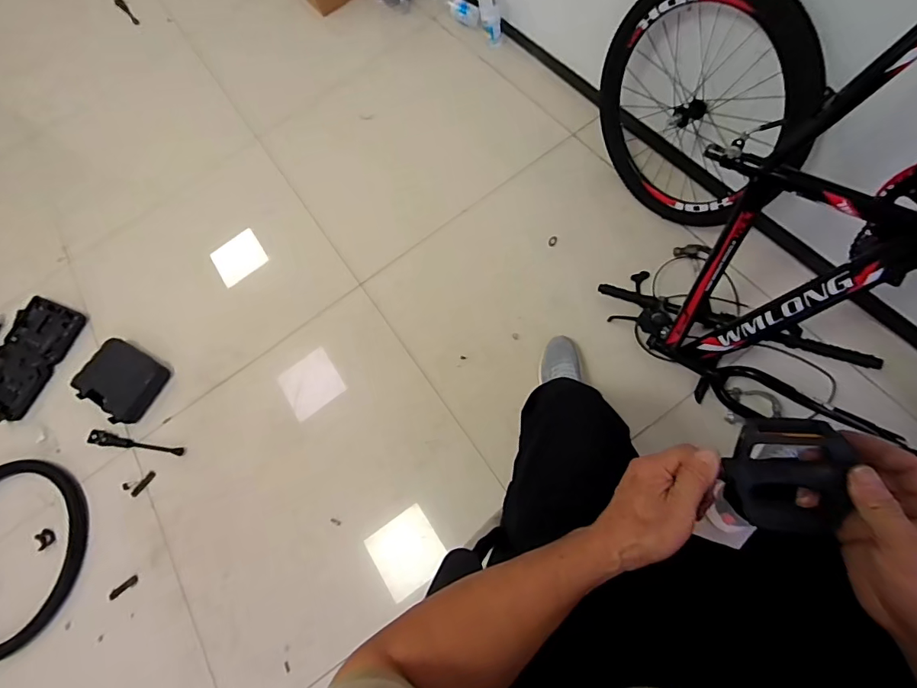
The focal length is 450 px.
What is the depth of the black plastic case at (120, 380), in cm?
136.4
